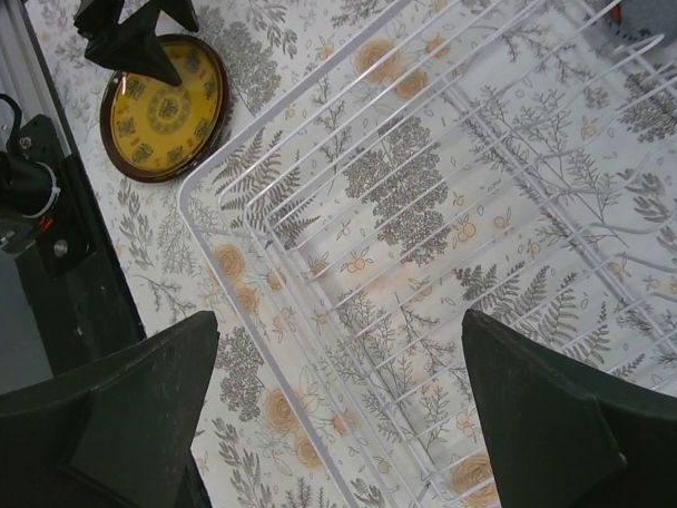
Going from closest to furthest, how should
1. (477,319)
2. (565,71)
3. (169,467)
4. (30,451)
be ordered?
(30,451) → (169,467) → (477,319) → (565,71)

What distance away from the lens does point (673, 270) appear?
30.5cm

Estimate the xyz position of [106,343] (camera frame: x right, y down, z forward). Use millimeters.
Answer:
(-247, 95, 462)

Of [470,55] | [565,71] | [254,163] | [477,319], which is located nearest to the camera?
[477,319]

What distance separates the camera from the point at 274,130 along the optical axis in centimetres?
42.8

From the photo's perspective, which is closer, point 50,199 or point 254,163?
point 254,163

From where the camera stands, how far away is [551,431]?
0.280 ft

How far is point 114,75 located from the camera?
47.2 cm

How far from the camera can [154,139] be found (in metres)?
0.461

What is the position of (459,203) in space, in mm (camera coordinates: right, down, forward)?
(100, -42, 361)

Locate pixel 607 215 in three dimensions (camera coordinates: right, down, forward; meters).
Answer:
(0.202, -0.029, 0.324)

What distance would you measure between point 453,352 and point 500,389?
9.53 inches

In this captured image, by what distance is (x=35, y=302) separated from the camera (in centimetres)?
50.5

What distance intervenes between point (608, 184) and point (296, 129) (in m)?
0.264

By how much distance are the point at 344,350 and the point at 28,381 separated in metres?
0.382

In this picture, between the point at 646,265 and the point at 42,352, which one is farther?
the point at 42,352

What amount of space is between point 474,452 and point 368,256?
178 mm

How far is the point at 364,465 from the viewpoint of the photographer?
0.358 m

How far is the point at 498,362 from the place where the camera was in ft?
0.380

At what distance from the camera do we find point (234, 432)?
40.0 cm

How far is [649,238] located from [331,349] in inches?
10.24

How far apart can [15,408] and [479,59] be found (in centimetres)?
39.7

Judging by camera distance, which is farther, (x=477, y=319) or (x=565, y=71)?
(x=565, y=71)
